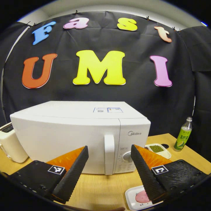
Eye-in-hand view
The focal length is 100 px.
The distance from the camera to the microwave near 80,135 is 18.7 cm.
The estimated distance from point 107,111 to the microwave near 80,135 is 11.7 cm.
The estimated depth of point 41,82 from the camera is 51.9 cm.
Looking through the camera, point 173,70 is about 56.1 cm away.
